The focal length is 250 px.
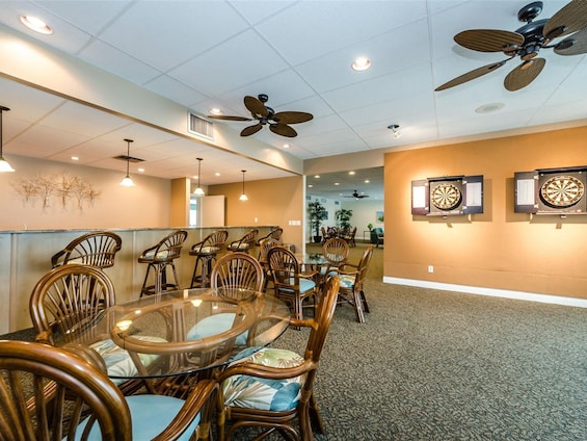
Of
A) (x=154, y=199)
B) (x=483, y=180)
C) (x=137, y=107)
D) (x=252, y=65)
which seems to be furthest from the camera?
(x=154, y=199)

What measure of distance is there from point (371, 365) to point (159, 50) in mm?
3345

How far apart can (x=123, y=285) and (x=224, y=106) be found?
284 centimetres

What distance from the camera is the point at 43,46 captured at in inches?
86.1

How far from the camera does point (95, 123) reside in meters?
3.19

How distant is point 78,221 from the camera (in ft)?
18.9

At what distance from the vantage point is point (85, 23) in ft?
6.39

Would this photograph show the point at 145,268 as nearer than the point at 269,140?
Yes

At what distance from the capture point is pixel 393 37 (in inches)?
81.9

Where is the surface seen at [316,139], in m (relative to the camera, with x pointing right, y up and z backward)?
(0.43, 1.50, -4.68)

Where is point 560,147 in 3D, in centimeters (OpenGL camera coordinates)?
(402, 110, -375)

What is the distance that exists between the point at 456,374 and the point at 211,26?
11.2ft

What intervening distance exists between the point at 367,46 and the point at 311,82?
73 cm

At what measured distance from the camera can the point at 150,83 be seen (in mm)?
2826

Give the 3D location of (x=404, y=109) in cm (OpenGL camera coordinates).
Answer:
(151, 150, -338)

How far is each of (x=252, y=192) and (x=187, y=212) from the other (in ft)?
6.26

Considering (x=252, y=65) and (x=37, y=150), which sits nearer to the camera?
(x=252, y=65)

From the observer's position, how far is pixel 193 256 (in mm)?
4394

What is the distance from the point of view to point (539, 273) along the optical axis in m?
3.85

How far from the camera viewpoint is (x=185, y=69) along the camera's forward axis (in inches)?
99.3

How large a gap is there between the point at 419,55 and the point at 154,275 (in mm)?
4329

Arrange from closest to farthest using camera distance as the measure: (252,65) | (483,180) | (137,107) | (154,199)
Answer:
1. (252,65)
2. (137,107)
3. (483,180)
4. (154,199)

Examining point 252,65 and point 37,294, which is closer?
point 37,294
